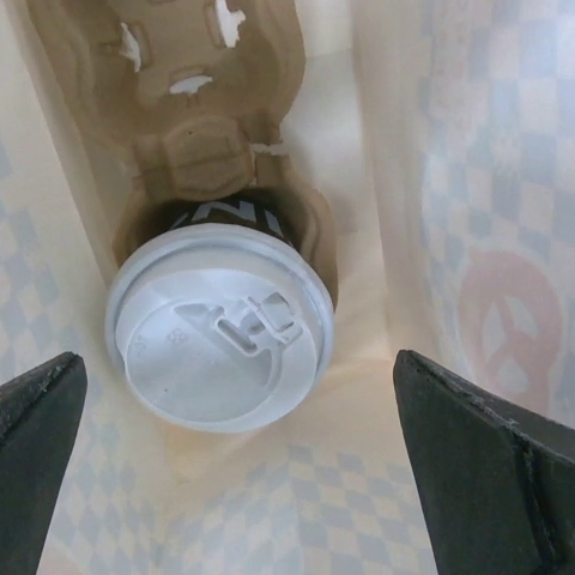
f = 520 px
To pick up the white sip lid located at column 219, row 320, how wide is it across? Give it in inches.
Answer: 3.4 inches
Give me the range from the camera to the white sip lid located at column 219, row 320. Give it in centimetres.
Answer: 18.8 centimetres
